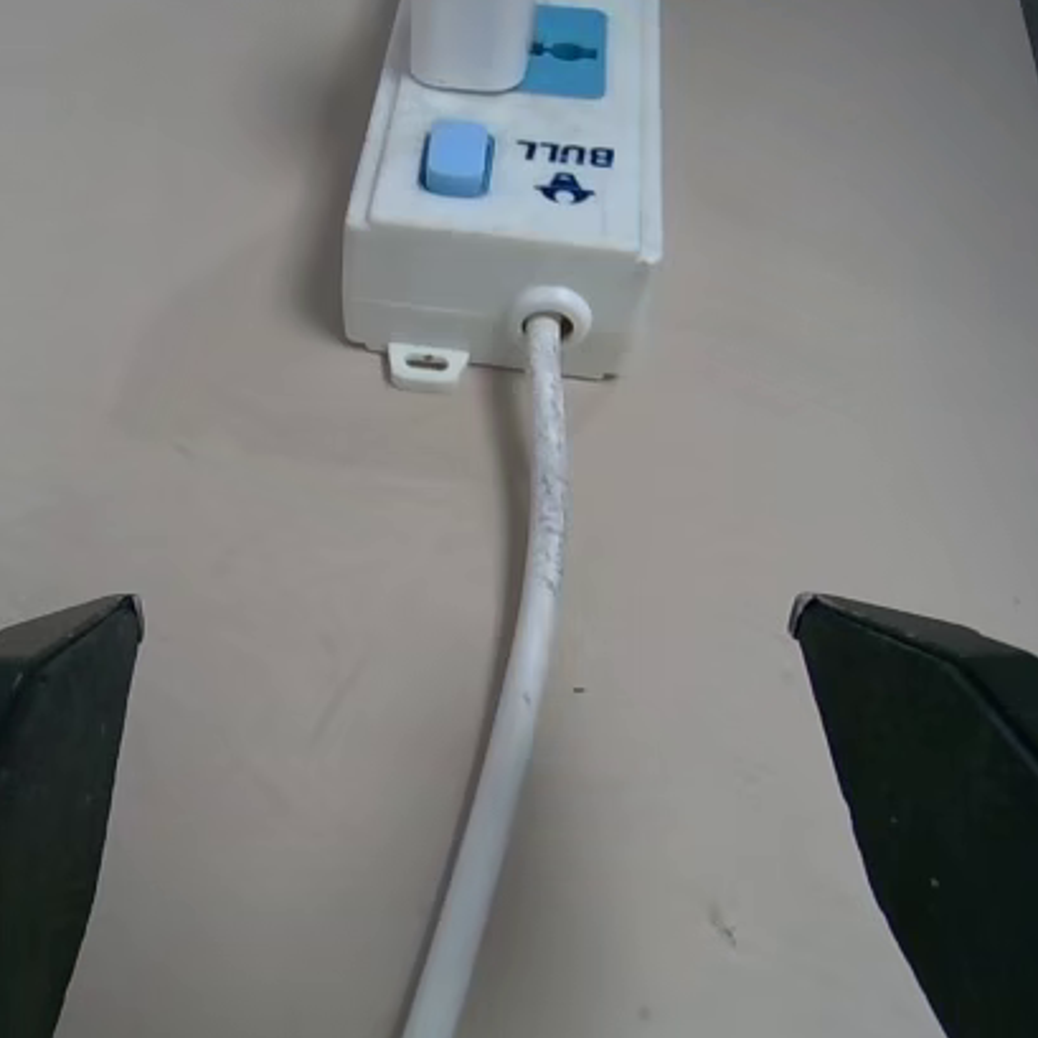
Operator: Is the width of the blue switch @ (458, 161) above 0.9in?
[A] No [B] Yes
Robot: [A]
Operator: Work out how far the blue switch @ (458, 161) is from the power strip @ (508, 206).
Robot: 0.5in
